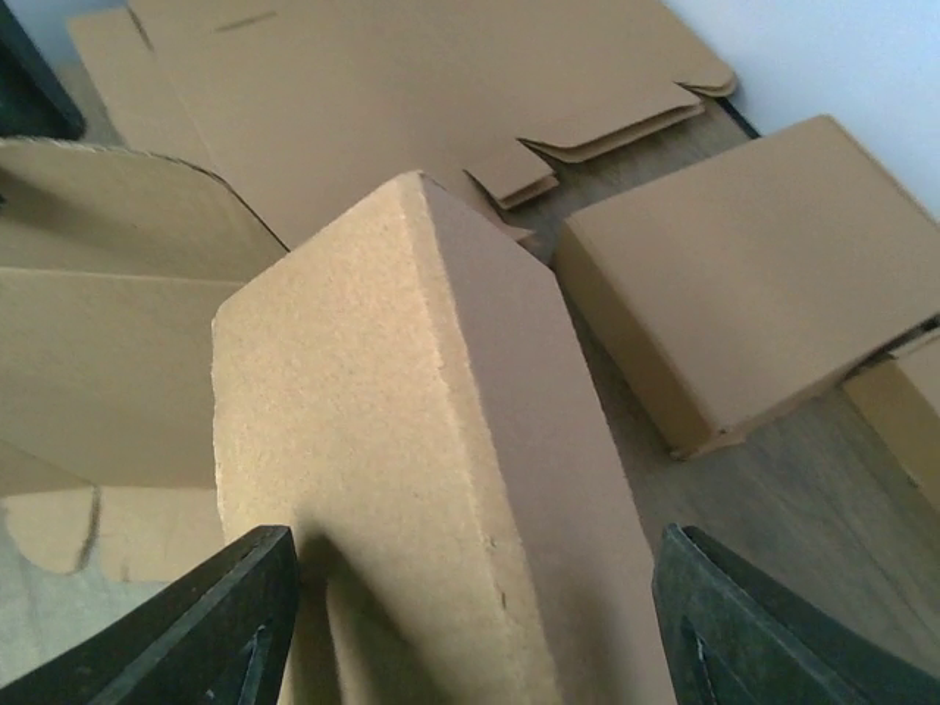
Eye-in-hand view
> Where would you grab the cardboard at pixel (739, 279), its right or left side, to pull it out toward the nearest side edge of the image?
right
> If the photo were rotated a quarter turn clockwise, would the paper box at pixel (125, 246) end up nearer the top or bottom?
top
